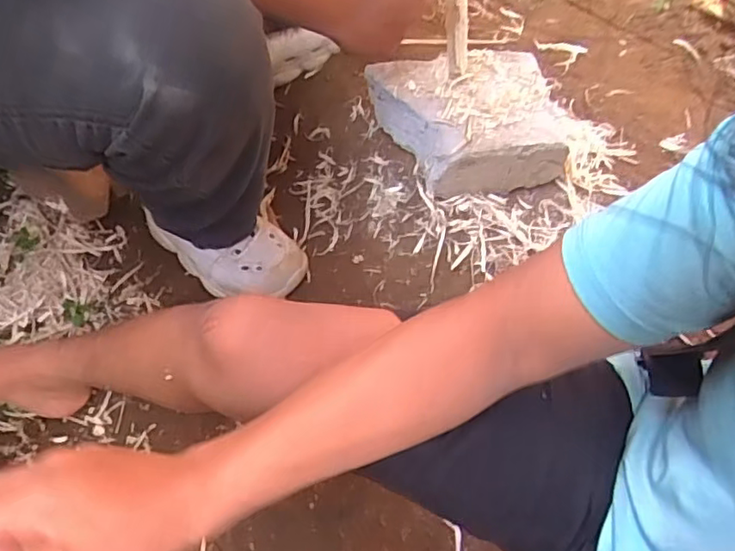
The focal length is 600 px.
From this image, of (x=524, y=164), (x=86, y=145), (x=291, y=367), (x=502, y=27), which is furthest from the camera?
(x=502, y=27)

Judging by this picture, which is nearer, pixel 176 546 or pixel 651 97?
pixel 176 546

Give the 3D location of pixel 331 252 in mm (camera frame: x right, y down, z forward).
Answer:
(-47, -30, 782)

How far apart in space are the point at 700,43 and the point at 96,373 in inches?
41.47

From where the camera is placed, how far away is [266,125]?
1.631 ft

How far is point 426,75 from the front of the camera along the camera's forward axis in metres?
0.779

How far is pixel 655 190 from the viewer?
0.323m

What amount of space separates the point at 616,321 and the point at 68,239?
80.8cm

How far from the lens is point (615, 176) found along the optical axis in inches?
29.85

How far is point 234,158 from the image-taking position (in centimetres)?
50.9

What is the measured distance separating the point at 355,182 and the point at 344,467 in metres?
0.522

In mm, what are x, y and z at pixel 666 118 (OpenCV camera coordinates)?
(445, -233, 886)

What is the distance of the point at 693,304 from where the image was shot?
1.023 feet

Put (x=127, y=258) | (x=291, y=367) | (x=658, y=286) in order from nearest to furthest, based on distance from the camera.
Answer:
(x=658, y=286), (x=291, y=367), (x=127, y=258)

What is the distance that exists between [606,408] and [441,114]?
40.3cm

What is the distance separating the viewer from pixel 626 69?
3.310 ft

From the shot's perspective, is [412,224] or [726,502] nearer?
[726,502]

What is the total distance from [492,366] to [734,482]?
6.24 inches

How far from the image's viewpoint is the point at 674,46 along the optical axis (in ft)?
3.349

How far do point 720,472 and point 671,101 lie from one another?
2.389 ft

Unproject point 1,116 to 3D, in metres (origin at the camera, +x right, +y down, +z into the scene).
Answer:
(-0.304, -0.132, 0.494)

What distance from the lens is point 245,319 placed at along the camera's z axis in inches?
16.42

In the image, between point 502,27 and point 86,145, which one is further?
point 502,27
